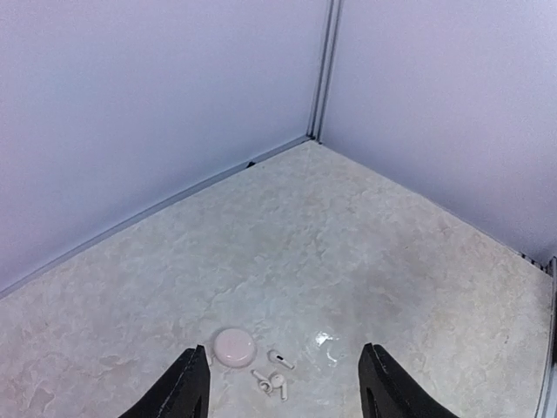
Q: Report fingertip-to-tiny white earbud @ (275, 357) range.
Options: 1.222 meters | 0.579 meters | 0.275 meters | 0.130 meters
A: 0.275 meters
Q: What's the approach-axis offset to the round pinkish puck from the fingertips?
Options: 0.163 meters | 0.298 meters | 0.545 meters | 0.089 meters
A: 0.163 meters
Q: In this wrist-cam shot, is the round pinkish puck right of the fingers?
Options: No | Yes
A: No
